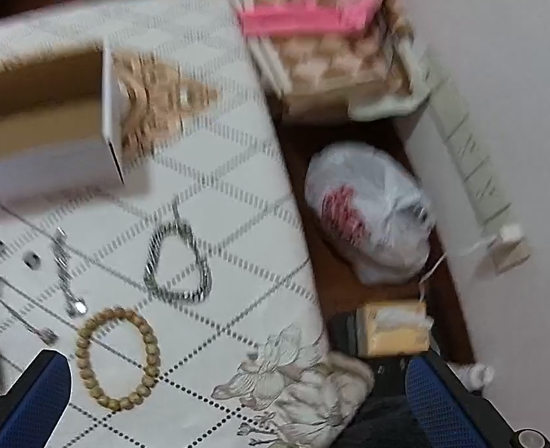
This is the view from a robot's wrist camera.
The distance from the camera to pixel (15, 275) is 11.8 inches.
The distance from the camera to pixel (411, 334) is 27.9 inches.
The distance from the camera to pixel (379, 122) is 37.6 inches.
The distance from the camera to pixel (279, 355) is 12.3 inches.
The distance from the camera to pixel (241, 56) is 17.3 inches.
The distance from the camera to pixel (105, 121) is 11.6 inches.
